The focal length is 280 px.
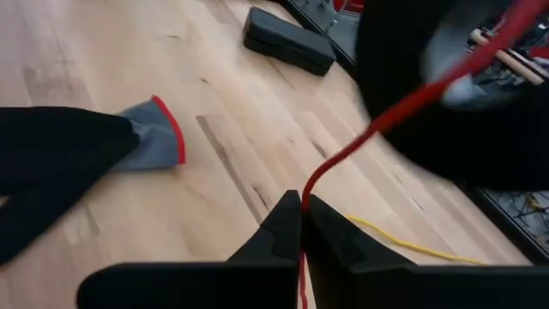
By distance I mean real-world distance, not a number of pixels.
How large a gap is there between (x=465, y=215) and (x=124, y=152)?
448mm

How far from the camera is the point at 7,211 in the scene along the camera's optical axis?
6.71 inches

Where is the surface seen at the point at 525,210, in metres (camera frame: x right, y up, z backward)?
(2.036, -0.446, -2.243)

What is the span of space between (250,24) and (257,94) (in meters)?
0.133

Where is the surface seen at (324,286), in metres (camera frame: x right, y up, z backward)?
(0.013, -0.035, -0.074)

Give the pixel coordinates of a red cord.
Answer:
[412,108]

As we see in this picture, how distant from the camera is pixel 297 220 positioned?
0.080 meters

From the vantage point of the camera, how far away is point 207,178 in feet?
0.854

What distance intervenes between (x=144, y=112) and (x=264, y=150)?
0.129 metres

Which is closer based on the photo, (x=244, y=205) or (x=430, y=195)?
(x=244, y=205)

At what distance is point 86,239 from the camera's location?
7.42 inches

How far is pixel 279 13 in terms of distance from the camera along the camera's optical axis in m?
0.611

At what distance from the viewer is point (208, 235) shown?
22.6 cm

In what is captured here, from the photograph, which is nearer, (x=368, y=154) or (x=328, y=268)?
(x=328, y=268)

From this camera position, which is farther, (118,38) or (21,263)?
(118,38)

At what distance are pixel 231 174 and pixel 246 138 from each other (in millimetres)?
57

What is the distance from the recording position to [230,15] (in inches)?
19.84

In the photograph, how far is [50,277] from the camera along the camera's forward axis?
0.168 m
